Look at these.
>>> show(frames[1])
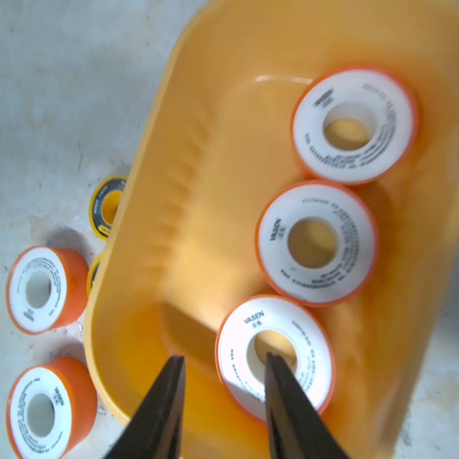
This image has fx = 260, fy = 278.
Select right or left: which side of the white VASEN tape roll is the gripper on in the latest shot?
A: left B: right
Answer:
A
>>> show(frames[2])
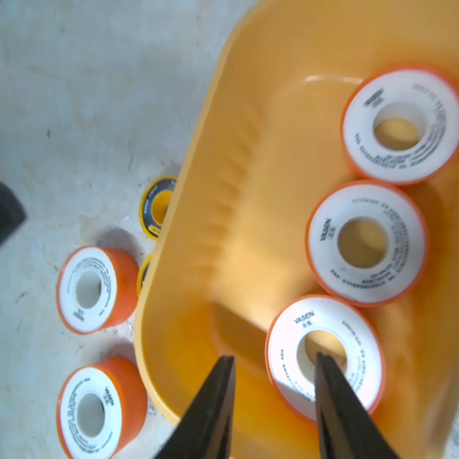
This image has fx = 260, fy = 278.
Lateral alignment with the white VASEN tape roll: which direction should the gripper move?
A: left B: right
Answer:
B
